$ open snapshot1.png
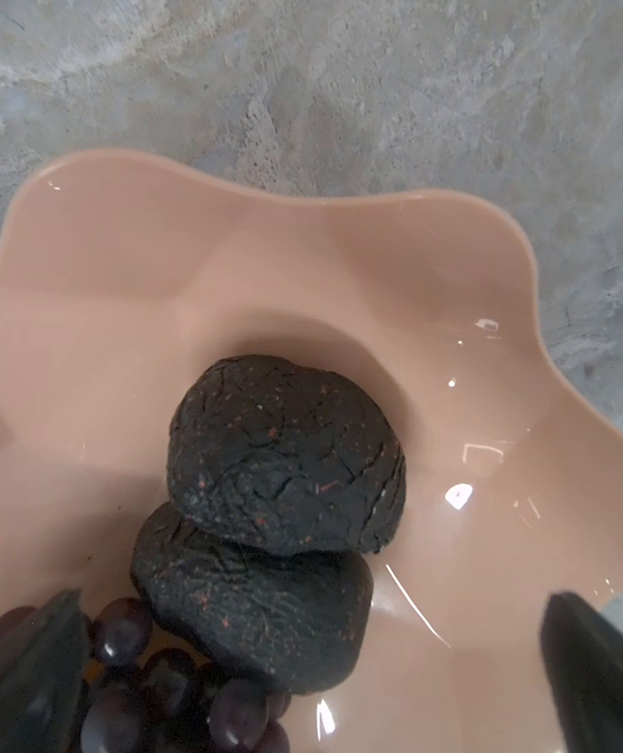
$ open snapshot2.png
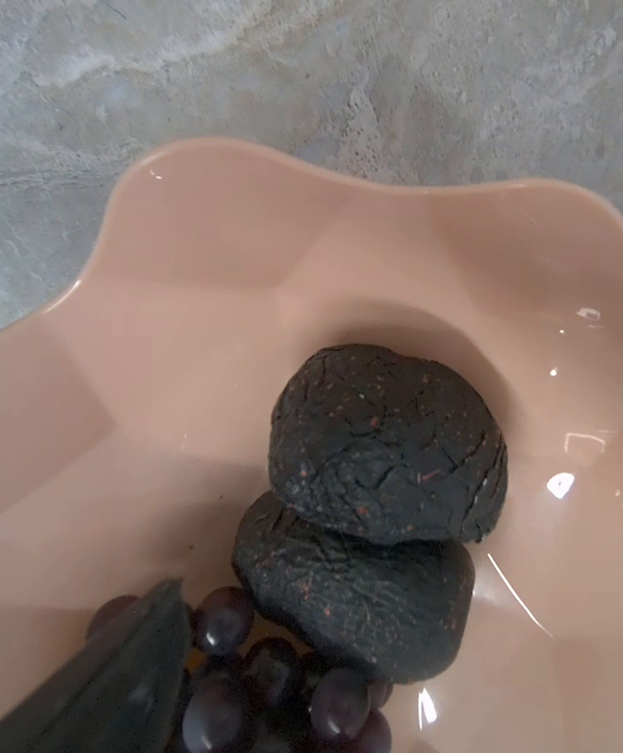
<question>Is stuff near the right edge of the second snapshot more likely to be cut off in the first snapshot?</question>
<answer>no</answer>
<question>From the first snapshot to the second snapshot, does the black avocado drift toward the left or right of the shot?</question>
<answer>right</answer>
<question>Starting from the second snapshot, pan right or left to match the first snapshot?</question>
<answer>right</answer>
